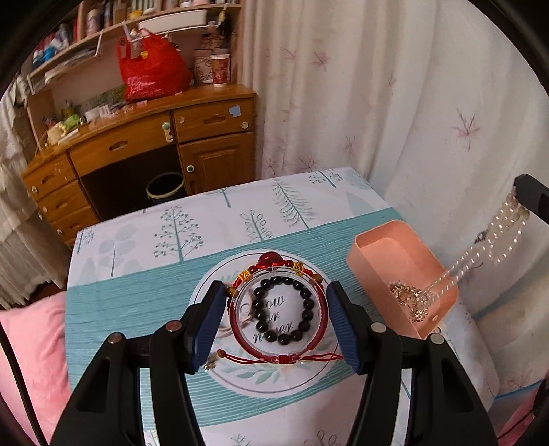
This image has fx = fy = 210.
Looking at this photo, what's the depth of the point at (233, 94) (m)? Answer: 0.693
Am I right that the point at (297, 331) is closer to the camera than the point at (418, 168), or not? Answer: yes
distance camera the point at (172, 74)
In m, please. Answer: 0.636
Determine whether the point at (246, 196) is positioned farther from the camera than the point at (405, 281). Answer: yes
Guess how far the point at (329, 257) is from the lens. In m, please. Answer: 0.313
